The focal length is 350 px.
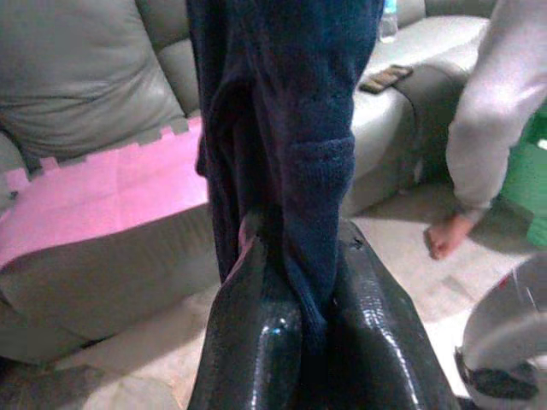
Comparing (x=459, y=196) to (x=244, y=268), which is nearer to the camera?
(x=244, y=268)

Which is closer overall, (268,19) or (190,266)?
(268,19)

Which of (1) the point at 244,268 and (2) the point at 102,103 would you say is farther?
(2) the point at 102,103

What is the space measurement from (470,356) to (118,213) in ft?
2.28

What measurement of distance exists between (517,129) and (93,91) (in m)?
1.15

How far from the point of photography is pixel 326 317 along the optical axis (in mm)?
62

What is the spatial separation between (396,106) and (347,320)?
101.5 centimetres

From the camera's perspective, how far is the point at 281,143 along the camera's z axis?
6.2 cm

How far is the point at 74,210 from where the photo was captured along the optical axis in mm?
776

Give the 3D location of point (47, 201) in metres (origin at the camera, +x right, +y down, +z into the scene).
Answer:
(-0.539, -0.005, 0.816)

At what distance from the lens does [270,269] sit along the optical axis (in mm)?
62

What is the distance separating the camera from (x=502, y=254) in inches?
37.69

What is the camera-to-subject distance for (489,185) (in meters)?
0.93

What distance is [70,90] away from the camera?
3.278 ft

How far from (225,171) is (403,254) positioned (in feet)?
3.29

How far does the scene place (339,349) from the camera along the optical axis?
59mm

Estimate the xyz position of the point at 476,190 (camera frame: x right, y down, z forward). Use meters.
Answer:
(0.560, -0.035, 0.956)

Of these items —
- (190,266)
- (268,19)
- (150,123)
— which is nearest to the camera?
(268,19)

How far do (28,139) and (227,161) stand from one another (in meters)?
1.12

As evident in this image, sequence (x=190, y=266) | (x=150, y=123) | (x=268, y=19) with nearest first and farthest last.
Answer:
(x=268, y=19), (x=190, y=266), (x=150, y=123)

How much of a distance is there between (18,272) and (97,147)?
1.534 ft

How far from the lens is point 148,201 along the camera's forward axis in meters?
0.79

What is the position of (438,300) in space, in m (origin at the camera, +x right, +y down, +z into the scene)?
(0.427, 0.254, 0.902)
